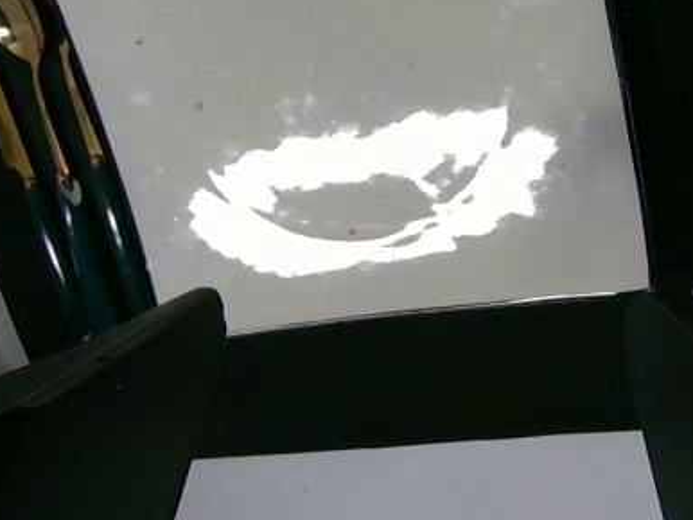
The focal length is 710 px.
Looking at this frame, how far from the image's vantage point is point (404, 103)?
0.821ft

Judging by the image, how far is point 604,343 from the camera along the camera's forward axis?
9.96 inches

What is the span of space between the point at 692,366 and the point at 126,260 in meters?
0.282

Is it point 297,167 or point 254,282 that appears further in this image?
point 254,282

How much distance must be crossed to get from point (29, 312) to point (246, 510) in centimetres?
15.1

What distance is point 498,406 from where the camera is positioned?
284 mm

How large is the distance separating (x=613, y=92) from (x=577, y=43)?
0.063ft

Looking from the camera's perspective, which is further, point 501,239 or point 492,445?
point 492,445

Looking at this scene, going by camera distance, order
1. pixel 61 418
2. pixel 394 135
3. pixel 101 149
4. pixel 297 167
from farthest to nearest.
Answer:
pixel 101 149 > pixel 297 167 > pixel 394 135 > pixel 61 418

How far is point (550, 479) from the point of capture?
0.295 meters

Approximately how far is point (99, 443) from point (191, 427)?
0.114 feet

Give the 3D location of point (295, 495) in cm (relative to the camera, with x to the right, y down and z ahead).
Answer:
(-2.4, 11.7, 36.5)

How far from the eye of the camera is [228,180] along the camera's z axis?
0.969 ft

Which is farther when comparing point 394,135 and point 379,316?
point 379,316

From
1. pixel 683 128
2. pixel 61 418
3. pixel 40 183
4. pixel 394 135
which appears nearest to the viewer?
pixel 61 418

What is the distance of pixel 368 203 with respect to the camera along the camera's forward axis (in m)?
0.270

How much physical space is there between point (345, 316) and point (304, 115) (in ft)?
0.269

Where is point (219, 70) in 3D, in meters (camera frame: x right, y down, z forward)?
(-0.049, -0.074, 0.280)

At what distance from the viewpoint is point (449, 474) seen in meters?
0.317

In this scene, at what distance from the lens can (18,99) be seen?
34.3cm

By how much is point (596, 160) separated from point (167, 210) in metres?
0.181

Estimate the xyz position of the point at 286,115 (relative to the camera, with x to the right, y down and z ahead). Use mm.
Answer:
(-23, -56, 275)

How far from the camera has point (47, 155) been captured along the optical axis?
0.346 metres
